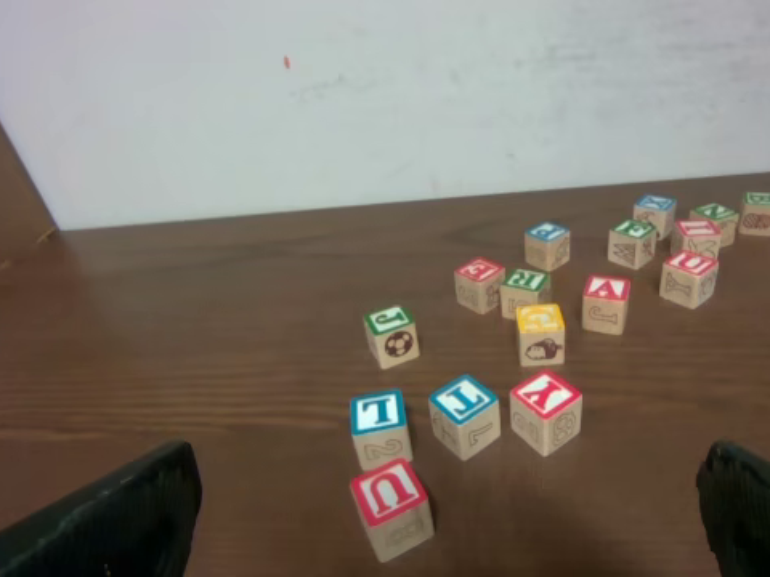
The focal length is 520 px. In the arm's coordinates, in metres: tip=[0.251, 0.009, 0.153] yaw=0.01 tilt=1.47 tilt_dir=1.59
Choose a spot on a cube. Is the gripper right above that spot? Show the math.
Cube: pixel (393, 505)
Going straight down, the gripper lands: below the image
Offset right in the image ~ -0.035 m
Offset up in the image ~ 0.088 m
Image right, in the arm's axes = (cos(yaw), sin(yaw)) = (cos(0.01), sin(0.01)) = (1.000, 0.010)
Image up, in the arm's axes = (-sin(yaw), cos(yaw)) = (-0.010, 1.000)
Move = offset right * image right + offset up * image up = -0.035 * (1.000, 0.010) + 0.088 * (-0.010, 1.000) = (-0.036, 0.088) m
New position = tip + move = (0.251, 0.009) + (-0.036, 0.088) = (0.215, 0.097) m
Length of the move = sqrt((-0.036)**2 + 0.088**2) = 0.095 m
Lined up (within 0.02 m)? 0.095 >= 0.02, so no
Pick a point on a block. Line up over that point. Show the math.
Block: pixel (546, 401)
Going straight down, the gripper lands: below the image
Offset right in the image ~ 0.045 m
Offset up in the image ~ 0.148 m
Image right, in the arm's axes = (cos(yaw), sin(yaw)) = (cos(0.01), sin(0.01)) = (1.000, 0.010)
Image up, in the arm's axes = (-sin(yaw), cos(yaw)) = (-0.010, 1.000)
Move = offset right * image right + offset up * image up = 0.045 * (1.000, 0.010) + 0.148 * (-0.010, 1.000) = (0.044, 0.148) m
New position = tip + move = (0.251, 0.009) + (0.044, 0.148) = (0.295, 0.157) m
Length of the move = sqrt(0.044**2 + 0.148**2) = 0.154 m
Lined up already (within 0.02 m)? 0.154 >= 0.02, so no
